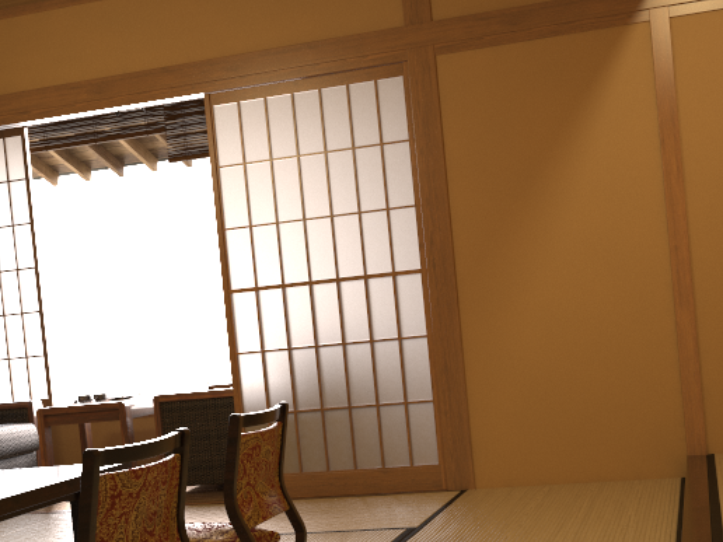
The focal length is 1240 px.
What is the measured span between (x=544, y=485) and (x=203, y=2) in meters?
2.73

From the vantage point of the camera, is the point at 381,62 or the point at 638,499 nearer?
the point at 638,499

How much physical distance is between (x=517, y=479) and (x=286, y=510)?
170 cm

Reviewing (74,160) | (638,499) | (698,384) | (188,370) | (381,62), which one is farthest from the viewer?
(188,370)

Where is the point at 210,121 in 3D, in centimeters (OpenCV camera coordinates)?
(-71, -70, 591)

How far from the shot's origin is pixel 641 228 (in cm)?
538

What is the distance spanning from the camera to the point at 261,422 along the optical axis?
12.6ft

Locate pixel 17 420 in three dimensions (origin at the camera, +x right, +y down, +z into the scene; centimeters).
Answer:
(-207, 90, 736)

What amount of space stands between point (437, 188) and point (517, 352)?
2.66 feet

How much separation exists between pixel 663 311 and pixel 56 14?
320 centimetres

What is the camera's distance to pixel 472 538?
427 cm

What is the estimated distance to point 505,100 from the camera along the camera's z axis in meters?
5.54

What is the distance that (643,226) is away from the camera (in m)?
5.37

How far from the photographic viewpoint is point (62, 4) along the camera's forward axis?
240 inches

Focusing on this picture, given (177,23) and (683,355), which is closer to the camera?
(683,355)

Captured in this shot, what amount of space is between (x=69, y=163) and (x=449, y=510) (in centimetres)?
551

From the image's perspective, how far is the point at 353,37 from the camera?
18.7ft

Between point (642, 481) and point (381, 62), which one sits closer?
point (642, 481)

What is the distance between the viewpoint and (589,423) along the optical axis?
5413 millimetres

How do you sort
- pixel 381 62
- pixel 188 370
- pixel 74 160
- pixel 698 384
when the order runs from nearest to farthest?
pixel 698 384 < pixel 381 62 < pixel 74 160 < pixel 188 370

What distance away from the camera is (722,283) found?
5.28 meters

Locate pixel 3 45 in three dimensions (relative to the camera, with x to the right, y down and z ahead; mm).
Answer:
(-1768, -1109, 6184)

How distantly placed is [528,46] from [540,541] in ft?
7.68
